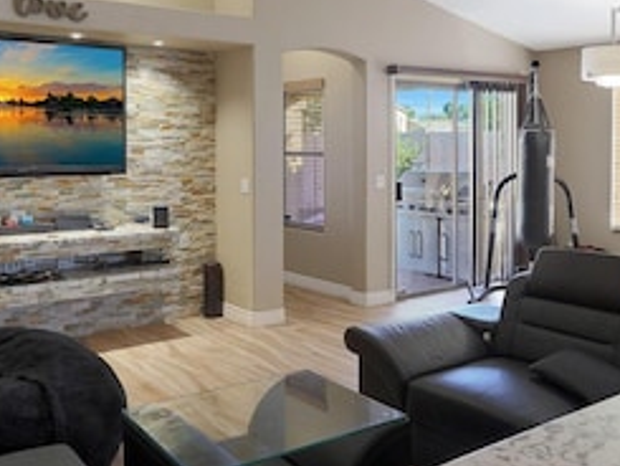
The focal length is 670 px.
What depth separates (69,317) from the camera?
17.4ft

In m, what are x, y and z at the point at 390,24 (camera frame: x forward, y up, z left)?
(6.08, 1.96, -0.74)

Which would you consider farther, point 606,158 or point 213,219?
point 606,158

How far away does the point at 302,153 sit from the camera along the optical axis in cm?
733

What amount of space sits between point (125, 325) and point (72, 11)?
2556 millimetres

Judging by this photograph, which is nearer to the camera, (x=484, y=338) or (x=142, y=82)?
(x=484, y=338)

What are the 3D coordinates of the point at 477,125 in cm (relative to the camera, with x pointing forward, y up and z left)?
(694, 115, -171)

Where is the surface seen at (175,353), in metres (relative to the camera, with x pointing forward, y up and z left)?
(4.93, -0.83, 0.98)

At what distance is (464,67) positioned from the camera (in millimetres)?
6725

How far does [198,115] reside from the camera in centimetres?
578

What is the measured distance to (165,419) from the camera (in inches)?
109

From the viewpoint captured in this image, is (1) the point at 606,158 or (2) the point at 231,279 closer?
(2) the point at 231,279

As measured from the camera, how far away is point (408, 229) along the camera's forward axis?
790cm

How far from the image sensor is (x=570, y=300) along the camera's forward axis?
3.47 metres

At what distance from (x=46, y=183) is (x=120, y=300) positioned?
113 cm

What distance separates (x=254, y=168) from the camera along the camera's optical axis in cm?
539

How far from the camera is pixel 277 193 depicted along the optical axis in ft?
18.3

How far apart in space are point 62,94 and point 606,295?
12.8 feet

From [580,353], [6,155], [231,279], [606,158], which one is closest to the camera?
[580,353]

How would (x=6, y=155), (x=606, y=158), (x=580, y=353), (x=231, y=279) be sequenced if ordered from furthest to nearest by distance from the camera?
1. (x=606, y=158)
2. (x=231, y=279)
3. (x=6, y=155)
4. (x=580, y=353)

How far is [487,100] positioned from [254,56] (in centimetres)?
291

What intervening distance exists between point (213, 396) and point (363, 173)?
3.45m

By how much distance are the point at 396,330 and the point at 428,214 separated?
169 inches
